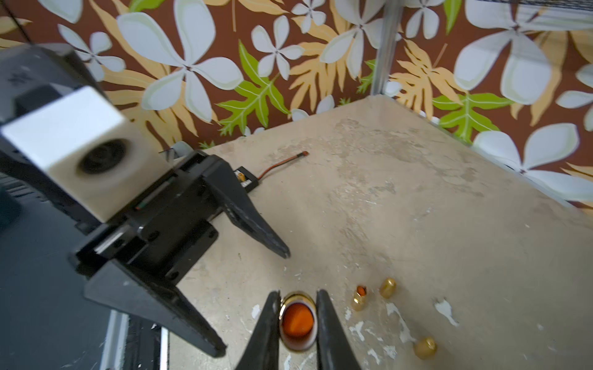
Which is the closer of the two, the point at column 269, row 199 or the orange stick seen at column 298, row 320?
That would be the orange stick seen at column 298, row 320.
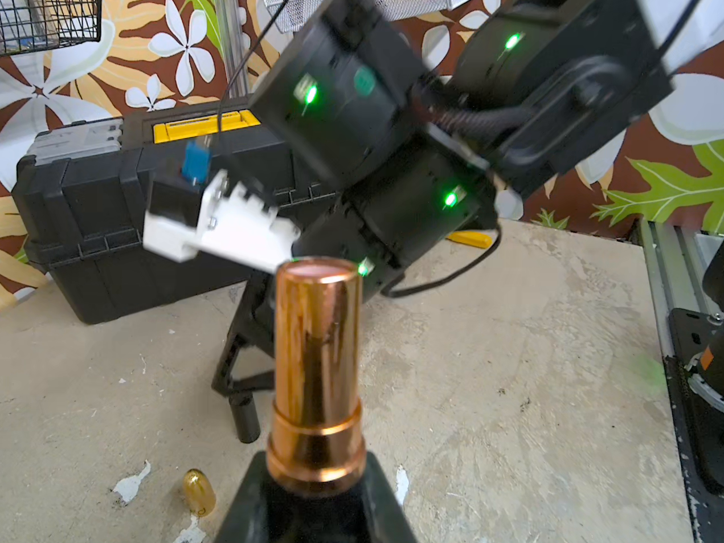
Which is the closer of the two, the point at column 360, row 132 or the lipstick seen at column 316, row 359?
That would be the lipstick seen at column 316, row 359.
